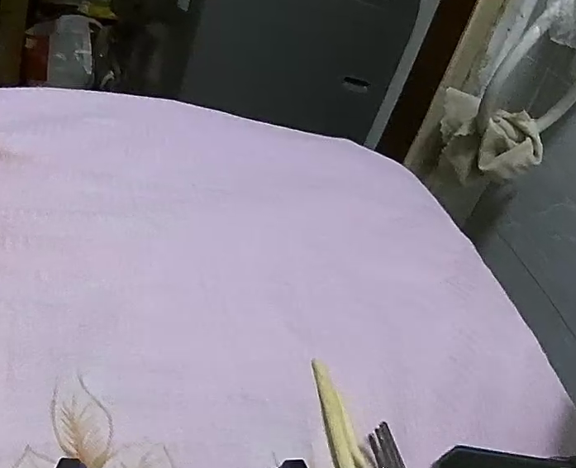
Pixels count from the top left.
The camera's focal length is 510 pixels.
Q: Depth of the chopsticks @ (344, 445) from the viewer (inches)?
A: 6.4 in
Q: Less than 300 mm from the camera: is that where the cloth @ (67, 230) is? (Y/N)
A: Y
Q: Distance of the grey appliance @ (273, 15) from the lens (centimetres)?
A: 96.5 cm
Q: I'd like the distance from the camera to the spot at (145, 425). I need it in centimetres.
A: 14.0 cm
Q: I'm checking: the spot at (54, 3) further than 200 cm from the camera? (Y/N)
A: N
